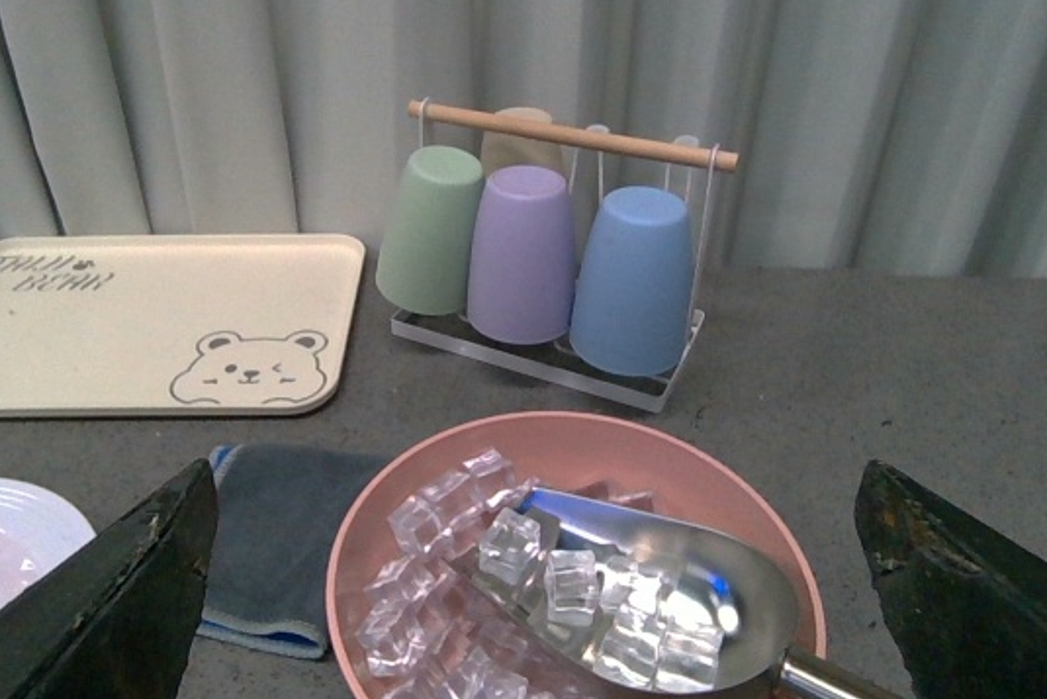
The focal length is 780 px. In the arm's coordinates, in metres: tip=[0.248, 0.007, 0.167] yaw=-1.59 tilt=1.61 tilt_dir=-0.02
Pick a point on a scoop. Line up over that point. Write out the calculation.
Scoop: at (732, 584)
Spot straight below the gripper: below the picture
Error right in the picture ≈ 0.097 m
Error up in the picture ≈ 0.146 m
Picture right, in the arm's axes = (cos(yaw), sin(yaw)) = (cos(-1.59), sin(-1.59)) = (-0.019, -1.000)
Picture up, in the arm's axes = (-sin(yaw), cos(yaw)) = (1.000, -0.019)
Move = error right · picture right + error up · picture up = 0.097 · (-0.019, -1.000) + 0.146 · (1.000, -0.019) = (0.144, -0.100) m
Target = tip + move = (0.248, 0.007) + (0.144, -0.100) = (0.392, -0.093) m
Distance to move = √(0.144² + (-0.100)²) = 0.175 m
Already lined up (within 0.02 m)? 0.175 ≥ 0.02, so no
